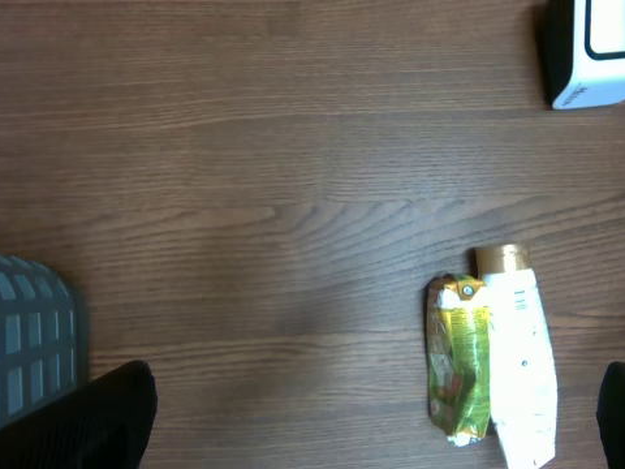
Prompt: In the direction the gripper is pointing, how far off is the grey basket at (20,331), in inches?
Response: about 6.0 inches

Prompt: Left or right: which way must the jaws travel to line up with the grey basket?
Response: left

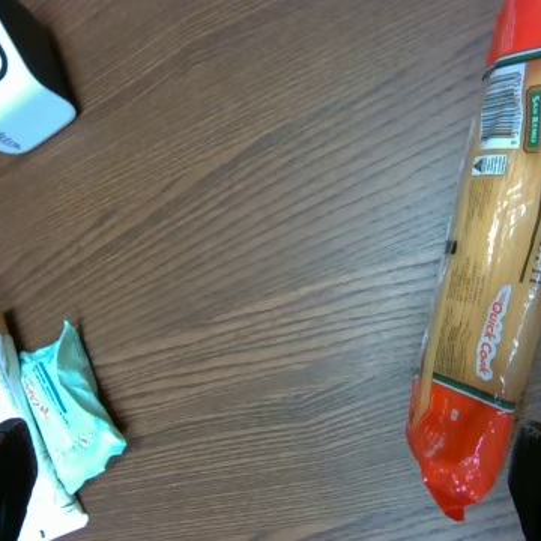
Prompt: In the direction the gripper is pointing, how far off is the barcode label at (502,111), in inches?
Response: about 8.0 inches

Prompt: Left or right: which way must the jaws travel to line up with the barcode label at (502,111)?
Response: right

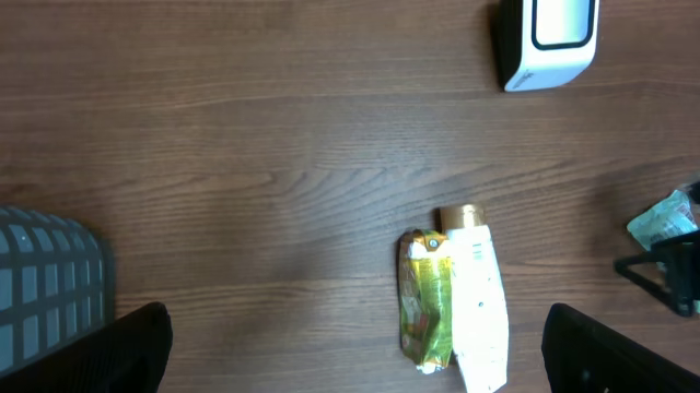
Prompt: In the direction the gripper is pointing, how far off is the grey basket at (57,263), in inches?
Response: about 6.2 inches

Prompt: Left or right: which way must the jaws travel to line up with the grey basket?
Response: left

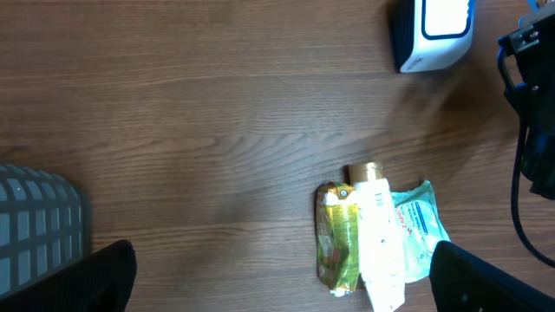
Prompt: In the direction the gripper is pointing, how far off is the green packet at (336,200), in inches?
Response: about 9.0 inches

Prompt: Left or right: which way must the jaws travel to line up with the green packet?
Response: right

